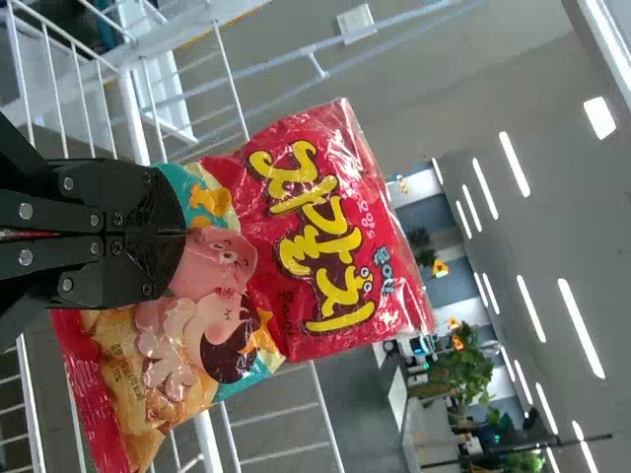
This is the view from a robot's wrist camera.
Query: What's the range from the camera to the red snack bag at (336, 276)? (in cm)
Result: Looks like 22.2 cm.
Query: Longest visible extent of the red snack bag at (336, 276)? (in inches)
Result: It measures roughly 5.7 in.
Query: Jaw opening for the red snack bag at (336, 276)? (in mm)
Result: Close to 90 mm.
